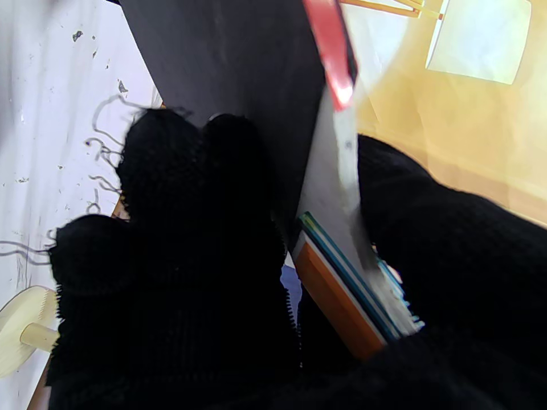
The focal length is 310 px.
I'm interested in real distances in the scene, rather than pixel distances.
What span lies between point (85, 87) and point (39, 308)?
0.227m

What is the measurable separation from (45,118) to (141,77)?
159 mm

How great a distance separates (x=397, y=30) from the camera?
60.9cm

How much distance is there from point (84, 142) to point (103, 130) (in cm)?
3.6

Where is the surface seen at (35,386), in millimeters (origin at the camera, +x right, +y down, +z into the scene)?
(-301, 230, 372)

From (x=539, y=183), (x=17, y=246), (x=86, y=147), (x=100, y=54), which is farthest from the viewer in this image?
(x=539, y=183)

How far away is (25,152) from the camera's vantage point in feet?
0.767

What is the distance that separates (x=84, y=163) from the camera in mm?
318

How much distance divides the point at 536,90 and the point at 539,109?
35mm

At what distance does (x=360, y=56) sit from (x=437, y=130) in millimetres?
199

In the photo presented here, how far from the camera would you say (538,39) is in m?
0.593

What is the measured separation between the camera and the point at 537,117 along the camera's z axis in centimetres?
58.3

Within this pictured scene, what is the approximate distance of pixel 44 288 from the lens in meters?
0.308

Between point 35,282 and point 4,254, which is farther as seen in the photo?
point 35,282

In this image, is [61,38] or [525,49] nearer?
[61,38]

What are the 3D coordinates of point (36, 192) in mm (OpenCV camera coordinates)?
(-209, -11, 260)

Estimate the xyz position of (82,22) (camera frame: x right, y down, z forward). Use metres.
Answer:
(-0.158, -0.151, 0.246)

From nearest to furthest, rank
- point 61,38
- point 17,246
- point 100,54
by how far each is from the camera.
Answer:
1. point 61,38
2. point 17,246
3. point 100,54

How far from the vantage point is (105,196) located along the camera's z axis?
384 millimetres

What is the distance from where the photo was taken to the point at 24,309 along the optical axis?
0.927 ft

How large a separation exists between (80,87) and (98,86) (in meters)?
0.028

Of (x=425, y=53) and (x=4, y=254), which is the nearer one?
(x=4, y=254)

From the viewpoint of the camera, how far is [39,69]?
0.715ft
